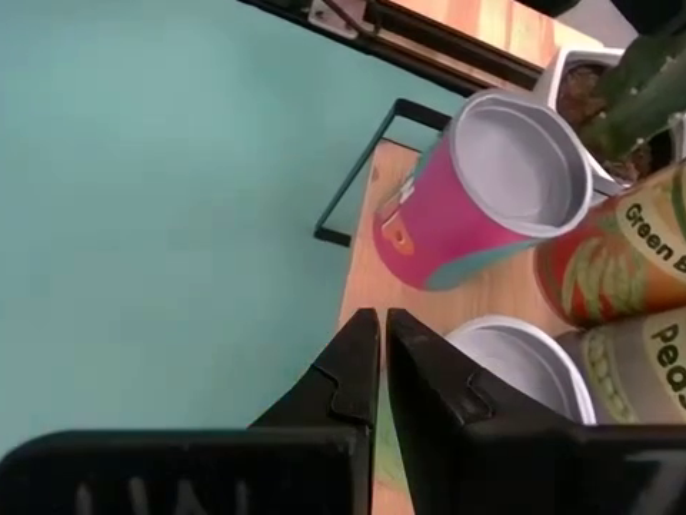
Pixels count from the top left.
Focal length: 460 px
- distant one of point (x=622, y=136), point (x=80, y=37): point (x=80, y=37)
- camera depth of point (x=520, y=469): 42 mm
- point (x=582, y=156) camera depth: 189 mm
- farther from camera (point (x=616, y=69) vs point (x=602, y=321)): point (x=616, y=69)
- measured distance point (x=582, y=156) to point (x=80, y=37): 404 mm
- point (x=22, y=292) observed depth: 318 mm
